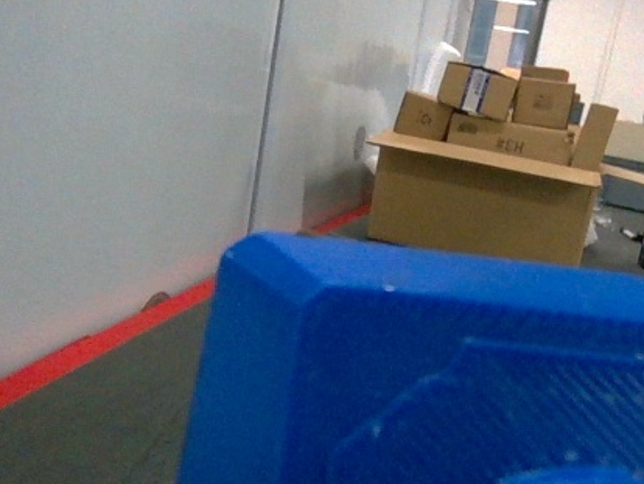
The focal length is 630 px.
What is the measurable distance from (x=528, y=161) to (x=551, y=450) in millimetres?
1341

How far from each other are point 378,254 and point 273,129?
1177 mm

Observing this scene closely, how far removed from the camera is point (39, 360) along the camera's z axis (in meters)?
0.728

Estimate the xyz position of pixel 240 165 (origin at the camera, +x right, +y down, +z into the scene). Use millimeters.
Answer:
(-149, -139, 1138)

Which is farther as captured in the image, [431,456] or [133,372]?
[133,372]

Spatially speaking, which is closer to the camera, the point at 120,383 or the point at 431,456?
the point at 431,456

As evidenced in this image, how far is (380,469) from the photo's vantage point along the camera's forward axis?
7.2 cm

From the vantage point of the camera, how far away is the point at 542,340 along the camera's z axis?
0.075 m

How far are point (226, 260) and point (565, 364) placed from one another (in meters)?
0.049

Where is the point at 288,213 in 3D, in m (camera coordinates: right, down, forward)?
(-0.076, -0.064, 1.405)

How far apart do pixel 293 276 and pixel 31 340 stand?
73.4 centimetres

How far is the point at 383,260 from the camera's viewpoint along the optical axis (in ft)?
0.274

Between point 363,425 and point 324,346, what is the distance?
10 millimetres

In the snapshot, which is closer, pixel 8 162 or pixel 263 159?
pixel 8 162

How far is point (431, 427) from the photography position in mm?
73

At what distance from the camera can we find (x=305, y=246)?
90 millimetres

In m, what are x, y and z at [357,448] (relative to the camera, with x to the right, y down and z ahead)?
(0.004, 0.024, 0.072)

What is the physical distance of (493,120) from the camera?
1.392 m

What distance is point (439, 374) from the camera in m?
0.074

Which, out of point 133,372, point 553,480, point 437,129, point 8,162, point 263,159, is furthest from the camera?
point 437,129

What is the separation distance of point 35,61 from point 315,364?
2.211 ft

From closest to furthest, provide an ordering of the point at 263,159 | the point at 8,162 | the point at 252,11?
the point at 8,162
the point at 252,11
the point at 263,159

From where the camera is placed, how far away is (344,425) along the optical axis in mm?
72
